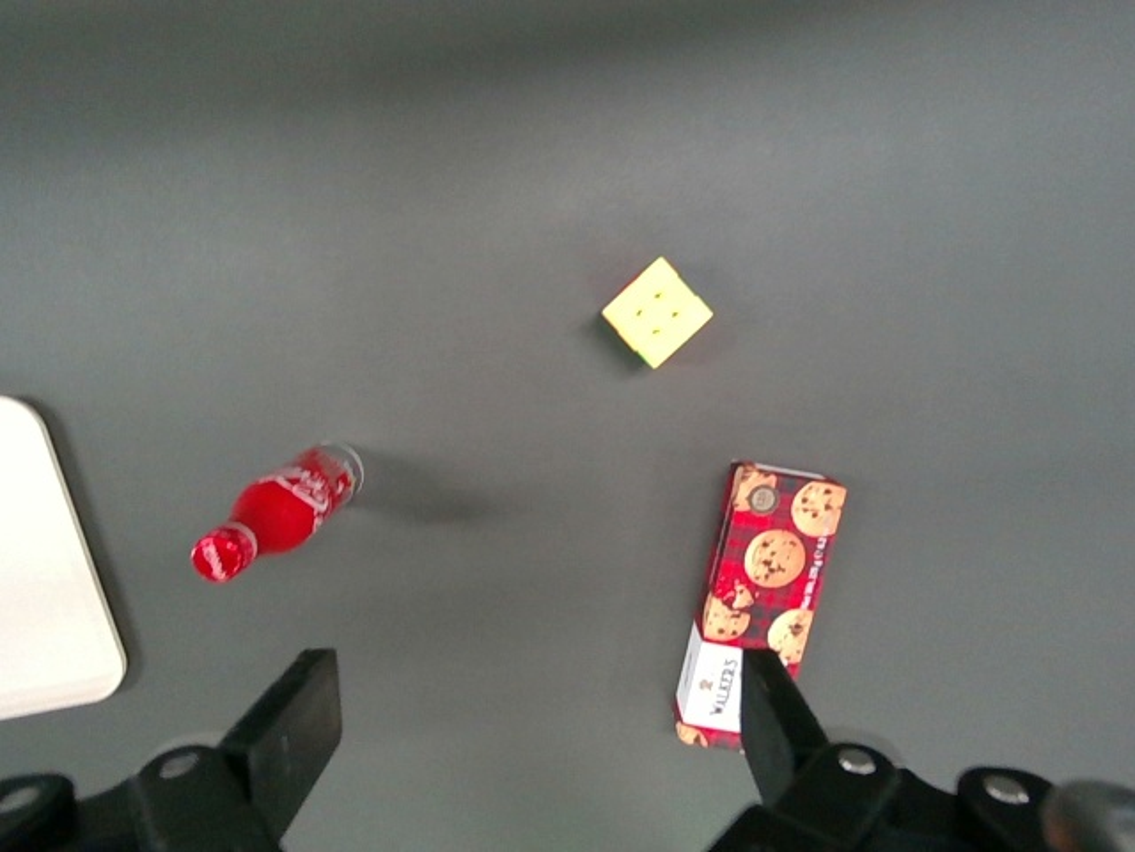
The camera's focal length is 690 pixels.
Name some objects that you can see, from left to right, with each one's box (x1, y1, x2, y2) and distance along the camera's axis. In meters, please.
1. white plastic tray: [0, 396, 126, 719]; 0.576 m
2. red soda bottle: [192, 444, 364, 582]; 0.443 m
3. yellow sponge block: [603, 257, 713, 367]; 0.490 m
4. red cookie box: [676, 462, 846, 749]; 0.540 m

